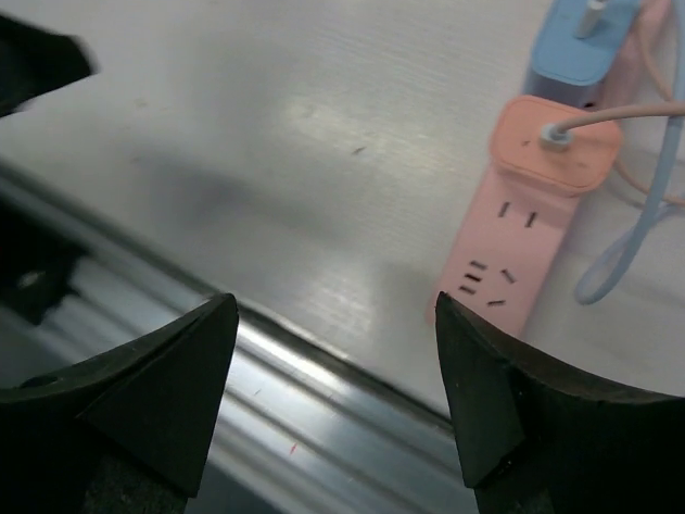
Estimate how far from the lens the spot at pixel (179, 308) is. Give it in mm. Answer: Roughly 281 mm.
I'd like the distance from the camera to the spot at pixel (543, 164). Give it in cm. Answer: Roughly 15.5 cm.
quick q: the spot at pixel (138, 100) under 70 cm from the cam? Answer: Yes.
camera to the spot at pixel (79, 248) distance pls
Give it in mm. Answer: Roughly 309 mm.
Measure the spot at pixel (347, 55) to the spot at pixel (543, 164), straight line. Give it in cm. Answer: Roughly 14.9 cm.
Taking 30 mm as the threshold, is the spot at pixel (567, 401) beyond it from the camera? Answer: Yes.
